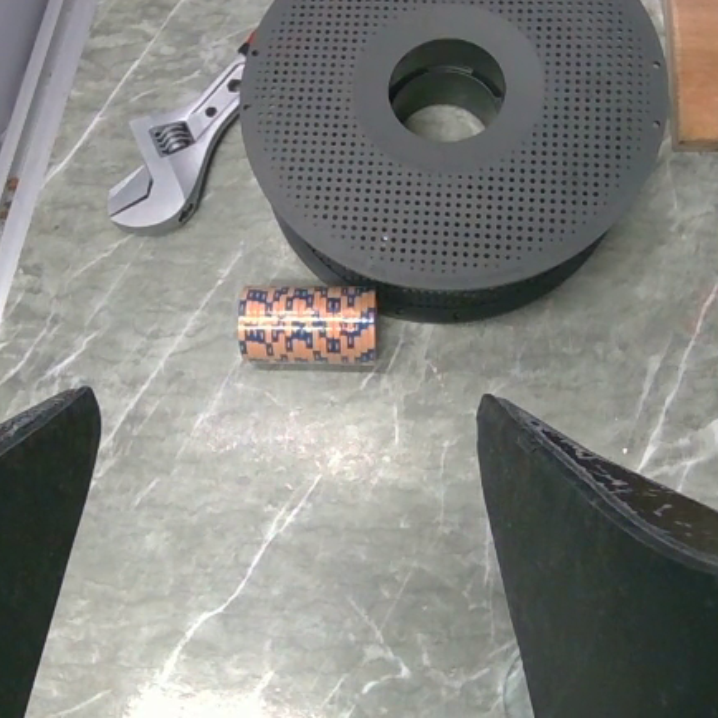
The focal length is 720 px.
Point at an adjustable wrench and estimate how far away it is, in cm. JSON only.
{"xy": [153, 201], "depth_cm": 40.2}
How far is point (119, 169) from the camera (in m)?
0.424
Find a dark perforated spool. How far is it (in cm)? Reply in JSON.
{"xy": [454, 222], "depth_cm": 32.1}
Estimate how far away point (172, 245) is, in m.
0.408
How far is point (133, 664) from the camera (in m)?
0.360
